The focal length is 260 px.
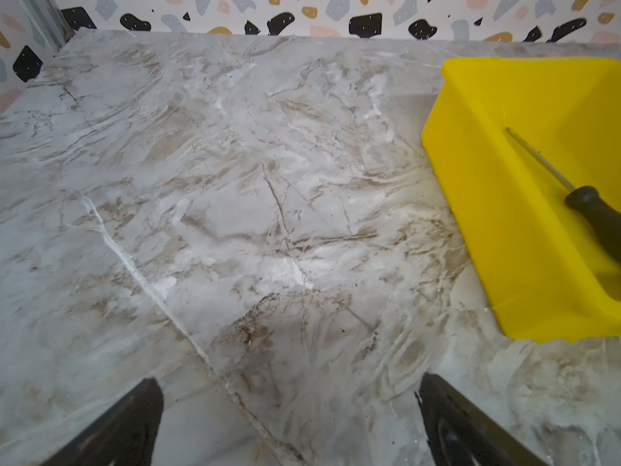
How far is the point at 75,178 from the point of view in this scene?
0.251m

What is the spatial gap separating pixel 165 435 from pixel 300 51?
0.459m

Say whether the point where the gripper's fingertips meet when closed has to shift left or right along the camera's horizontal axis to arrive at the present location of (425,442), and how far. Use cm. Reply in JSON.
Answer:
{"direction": "right", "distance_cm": 7.8}

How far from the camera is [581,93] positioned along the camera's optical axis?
29.6 centimetres

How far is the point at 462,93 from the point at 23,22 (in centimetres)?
61.3

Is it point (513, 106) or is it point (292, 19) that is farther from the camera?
point (292, 19)

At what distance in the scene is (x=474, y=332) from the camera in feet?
0.664

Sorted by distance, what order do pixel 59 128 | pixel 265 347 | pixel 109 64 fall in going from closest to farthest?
pixel 265 347 < pixel 59 128 < pixel 109 64

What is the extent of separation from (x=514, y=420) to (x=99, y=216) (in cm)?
35.6

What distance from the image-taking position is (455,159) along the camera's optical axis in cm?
25.2

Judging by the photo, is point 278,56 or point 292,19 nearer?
point 278,56

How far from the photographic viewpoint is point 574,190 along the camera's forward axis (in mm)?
264

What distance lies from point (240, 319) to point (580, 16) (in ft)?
2.304

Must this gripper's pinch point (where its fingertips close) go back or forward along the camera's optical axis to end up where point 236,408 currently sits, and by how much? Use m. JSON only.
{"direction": "forward", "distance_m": 0.071}

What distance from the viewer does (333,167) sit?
11.16 inches

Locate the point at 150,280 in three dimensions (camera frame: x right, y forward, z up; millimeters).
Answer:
(-130, 203, -36)

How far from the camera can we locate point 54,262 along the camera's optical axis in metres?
0.204

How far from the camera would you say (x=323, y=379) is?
177 millimetres

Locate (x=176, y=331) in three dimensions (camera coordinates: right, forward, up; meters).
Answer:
(-0.100, 0.184, -0.068)

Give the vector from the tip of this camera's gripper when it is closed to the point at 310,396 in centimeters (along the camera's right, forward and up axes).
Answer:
(0.7, 7.8, -4.7)

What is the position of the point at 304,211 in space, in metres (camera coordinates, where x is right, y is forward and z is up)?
(-0.007, 0.250, 0.018)

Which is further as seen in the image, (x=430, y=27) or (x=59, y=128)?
(x=430, y=27)

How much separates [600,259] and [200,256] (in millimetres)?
348

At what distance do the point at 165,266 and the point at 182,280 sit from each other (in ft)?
0.067

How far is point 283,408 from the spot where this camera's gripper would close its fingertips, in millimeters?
91

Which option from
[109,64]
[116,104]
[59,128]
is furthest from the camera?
[109,64]

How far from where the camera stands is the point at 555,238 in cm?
15.9
